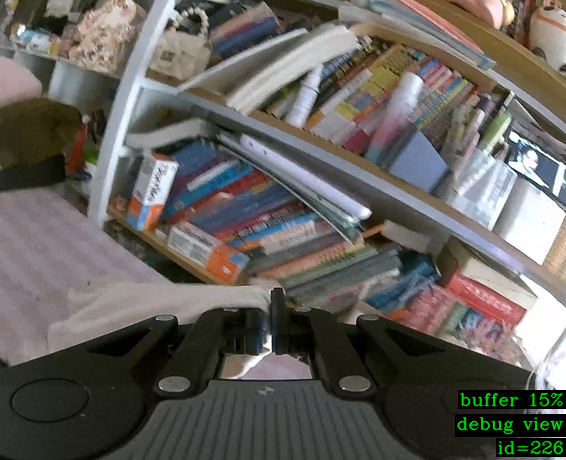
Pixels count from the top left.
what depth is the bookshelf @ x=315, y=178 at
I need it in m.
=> 0.413m
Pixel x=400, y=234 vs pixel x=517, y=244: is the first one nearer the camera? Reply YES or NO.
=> NO
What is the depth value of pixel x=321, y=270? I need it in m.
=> 0.541m
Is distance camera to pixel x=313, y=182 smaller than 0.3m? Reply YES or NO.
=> NO
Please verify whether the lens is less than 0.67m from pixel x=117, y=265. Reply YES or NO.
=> YES
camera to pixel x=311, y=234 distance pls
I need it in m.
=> 0.544m
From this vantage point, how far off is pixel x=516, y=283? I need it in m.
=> 0.443m
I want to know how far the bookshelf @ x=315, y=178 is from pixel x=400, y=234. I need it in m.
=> 0.230m
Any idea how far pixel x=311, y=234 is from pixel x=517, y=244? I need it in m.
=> 0.356m
